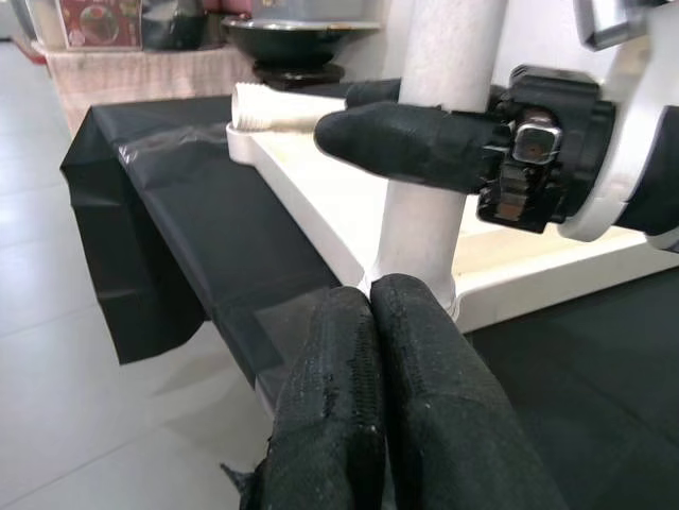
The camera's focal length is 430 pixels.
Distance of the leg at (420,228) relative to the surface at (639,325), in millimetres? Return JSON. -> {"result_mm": 206}
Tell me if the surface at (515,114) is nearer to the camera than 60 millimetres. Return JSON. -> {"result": false}
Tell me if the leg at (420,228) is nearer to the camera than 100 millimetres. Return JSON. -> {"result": false}
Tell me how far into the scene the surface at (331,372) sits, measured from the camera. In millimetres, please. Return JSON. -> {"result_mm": 66}
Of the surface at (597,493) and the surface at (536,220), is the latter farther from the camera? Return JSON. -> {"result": false}
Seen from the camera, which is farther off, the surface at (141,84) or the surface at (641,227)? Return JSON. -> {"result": "surface at (141,84)"}
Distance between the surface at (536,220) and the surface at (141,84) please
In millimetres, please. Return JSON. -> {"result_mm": 1166}
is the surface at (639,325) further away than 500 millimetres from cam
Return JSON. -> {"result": false}
